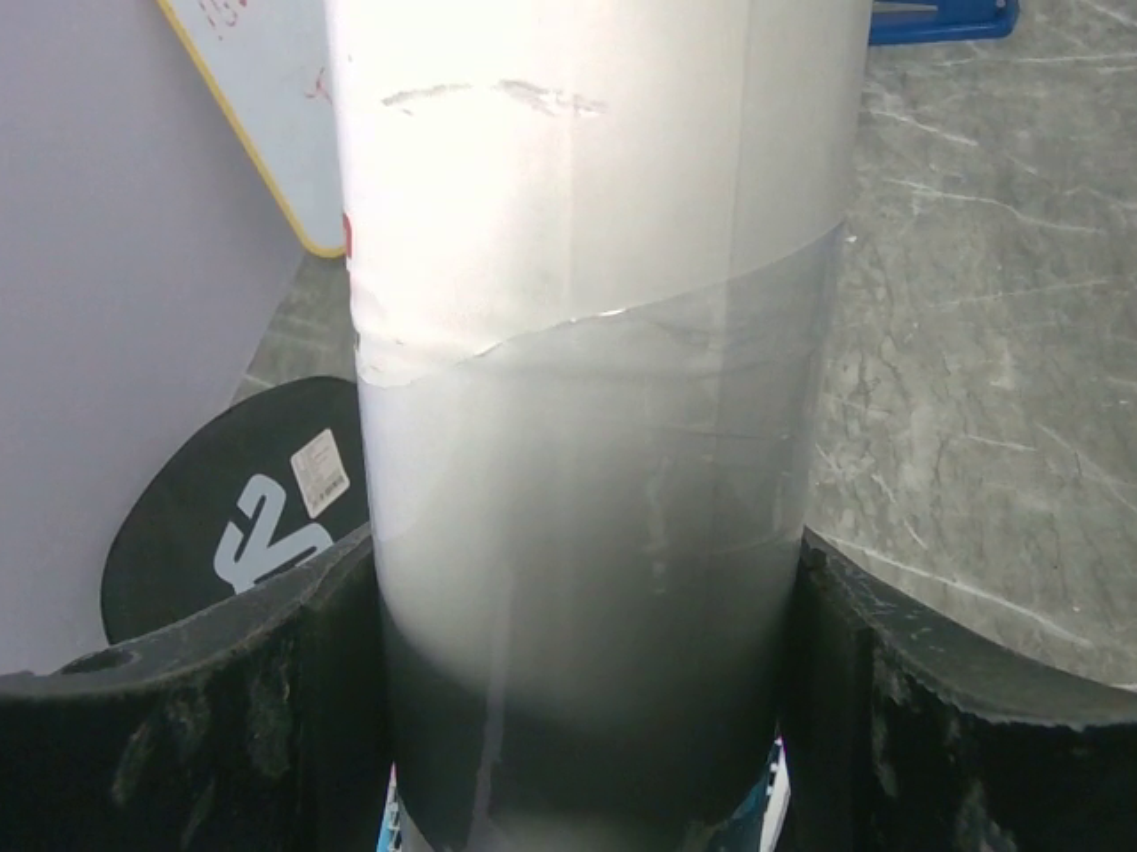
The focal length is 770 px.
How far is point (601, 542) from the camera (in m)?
0.087
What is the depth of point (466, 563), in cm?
9.0
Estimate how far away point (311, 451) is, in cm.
52.0
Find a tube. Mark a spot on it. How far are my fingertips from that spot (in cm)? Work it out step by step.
Where the fingertips would meet: at (597, 521), depth ≈ 14.9 cm
Tube: at (596, 146), depth ≈ 7.4 cm
Ahead = object depth − fingertip depth = 7.4 − 14.9 = -7.5 cm
Right of the fingertips ≈ 0.3 cm
Down from the fingertips ≈ -4.5 cm
Distance = √(ahead² + right² + down²) = √((-7.5)² + 0.3² + (-4.5)²) = 8.8 cm
